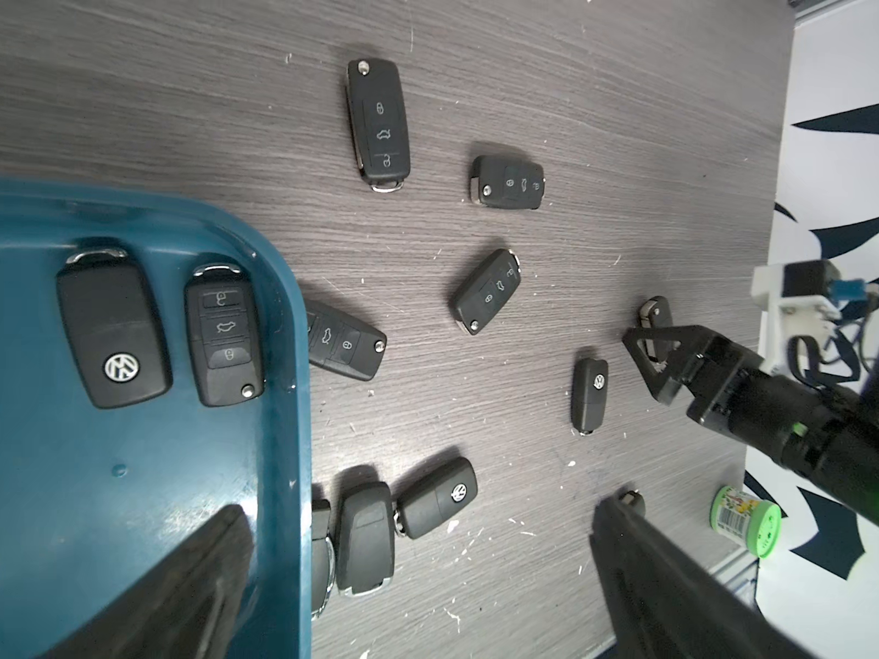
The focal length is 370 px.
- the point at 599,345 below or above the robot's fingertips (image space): above
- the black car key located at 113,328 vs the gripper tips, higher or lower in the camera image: higher
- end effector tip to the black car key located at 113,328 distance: 0.16 m
